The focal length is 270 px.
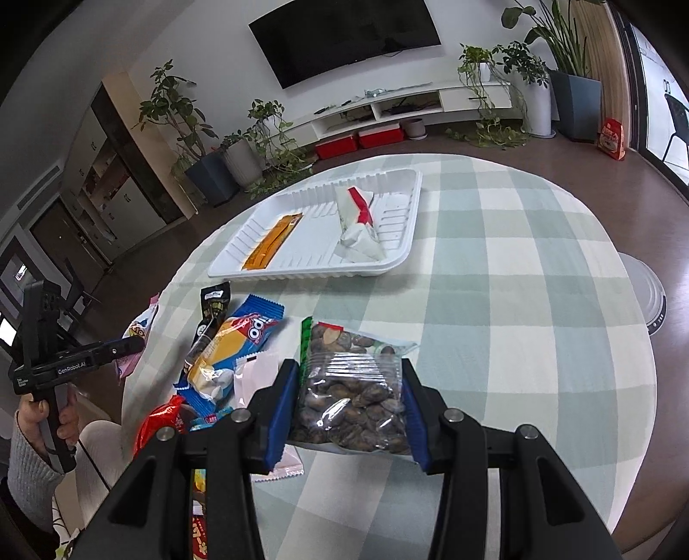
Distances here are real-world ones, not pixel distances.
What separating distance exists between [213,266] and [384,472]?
0.320m

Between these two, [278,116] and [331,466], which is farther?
[278,116]

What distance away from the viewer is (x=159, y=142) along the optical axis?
2.065 metres

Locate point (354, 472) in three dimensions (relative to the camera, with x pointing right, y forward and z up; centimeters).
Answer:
(0.5, 14.0, -11.0)

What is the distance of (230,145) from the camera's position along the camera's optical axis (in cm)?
184.4

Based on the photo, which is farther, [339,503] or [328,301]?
[328,301]

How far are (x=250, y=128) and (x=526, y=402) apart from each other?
8.028 ft

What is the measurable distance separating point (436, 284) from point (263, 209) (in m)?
0.318

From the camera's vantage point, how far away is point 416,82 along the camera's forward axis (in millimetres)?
1547

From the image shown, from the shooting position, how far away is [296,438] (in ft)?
0.307

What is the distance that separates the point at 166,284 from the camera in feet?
5.708

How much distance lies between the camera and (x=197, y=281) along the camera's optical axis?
1.272ft

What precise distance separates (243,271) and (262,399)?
0.747ft

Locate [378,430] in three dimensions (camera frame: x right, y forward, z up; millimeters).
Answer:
(13, 94, -52)

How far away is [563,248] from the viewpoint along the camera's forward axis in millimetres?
183

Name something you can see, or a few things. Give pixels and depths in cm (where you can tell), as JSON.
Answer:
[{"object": "black packet", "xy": [213, 316], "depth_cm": 26.7}, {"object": "red packet", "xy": [156, 424]}, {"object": "checked tablecloth", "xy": [516, 302], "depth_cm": 17.4}]

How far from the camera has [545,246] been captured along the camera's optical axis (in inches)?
7.63
